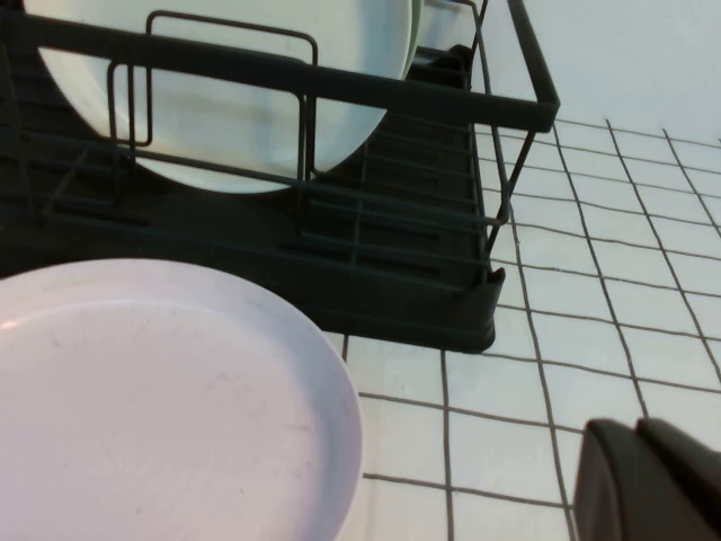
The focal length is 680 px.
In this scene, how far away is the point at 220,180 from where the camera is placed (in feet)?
1.32

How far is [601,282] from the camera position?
0.43 metres

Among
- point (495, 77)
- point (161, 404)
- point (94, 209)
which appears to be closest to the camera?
point (161, 404)

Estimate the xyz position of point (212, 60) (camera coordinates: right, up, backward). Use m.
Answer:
(-0.058, 0.091, -0.286)

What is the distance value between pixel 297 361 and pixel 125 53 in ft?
0.51

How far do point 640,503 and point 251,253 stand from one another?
291 millimetres

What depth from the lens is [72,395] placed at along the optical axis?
0.978 feet

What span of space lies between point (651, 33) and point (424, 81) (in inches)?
7.32

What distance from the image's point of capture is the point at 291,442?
0.966 feet

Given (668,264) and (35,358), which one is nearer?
(35,358)

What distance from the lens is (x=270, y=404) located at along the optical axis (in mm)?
307

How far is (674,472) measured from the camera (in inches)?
3.66

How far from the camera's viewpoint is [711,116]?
594mm

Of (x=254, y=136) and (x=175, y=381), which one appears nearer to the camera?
(x=175, y=381)

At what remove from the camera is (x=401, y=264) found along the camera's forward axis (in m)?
0.39

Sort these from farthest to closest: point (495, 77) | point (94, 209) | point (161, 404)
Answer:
point (495, 77)
point (94, 209)
point (161, 404)

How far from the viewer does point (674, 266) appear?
456 mm

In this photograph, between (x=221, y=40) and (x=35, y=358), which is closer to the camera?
(x=35, y=358)

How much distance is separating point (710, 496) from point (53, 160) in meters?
0.39

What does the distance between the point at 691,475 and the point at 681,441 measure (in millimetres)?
11

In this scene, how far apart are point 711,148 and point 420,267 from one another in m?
0.35

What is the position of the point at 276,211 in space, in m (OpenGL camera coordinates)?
(-0.044, 0.040, -0.402)

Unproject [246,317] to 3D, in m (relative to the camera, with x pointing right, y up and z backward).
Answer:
(-0.051, -0.019, -0.329)
